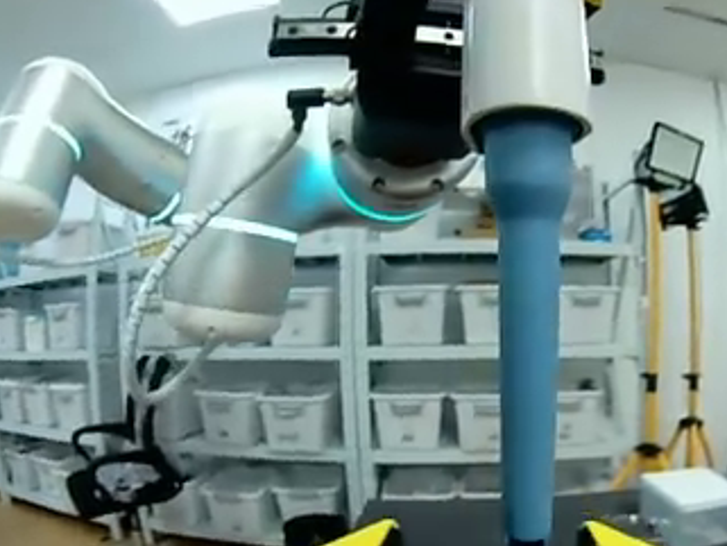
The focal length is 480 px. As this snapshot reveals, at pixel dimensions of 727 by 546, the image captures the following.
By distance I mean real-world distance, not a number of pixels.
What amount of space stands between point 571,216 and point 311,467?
1795 millimetres

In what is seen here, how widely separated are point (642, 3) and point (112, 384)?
3.248m

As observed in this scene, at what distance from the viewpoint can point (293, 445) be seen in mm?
1847

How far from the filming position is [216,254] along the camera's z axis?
327mm

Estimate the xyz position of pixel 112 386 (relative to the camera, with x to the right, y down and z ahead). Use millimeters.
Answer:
(-1366, 512, 2241)

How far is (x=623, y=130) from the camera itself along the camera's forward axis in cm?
227.7

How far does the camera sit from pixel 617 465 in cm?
185.1

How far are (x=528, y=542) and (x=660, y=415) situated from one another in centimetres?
246.0

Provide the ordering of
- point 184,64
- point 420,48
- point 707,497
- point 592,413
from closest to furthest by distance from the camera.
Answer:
point 420,48, point 707,497, point 592,413, point 184,64

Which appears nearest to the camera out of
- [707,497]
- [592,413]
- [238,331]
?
[238,331]

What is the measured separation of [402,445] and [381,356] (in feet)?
1.188

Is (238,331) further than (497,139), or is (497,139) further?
(238,331)

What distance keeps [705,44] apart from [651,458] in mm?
2233

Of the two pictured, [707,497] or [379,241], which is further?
[379,241]

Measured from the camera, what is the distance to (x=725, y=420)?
6.262 feet

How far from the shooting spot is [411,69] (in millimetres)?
174

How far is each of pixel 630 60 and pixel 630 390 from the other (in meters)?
1.921

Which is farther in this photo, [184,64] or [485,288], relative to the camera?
[184,64]

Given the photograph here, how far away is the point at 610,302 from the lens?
1693 mm

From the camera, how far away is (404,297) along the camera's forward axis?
1.850 m

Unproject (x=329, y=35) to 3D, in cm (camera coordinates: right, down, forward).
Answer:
(-1.8, -9.3, 17.2)

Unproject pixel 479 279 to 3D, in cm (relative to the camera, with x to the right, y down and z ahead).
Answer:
(55.3, 2.9, 225.8)

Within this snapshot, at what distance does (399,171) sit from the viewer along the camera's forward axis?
273mm
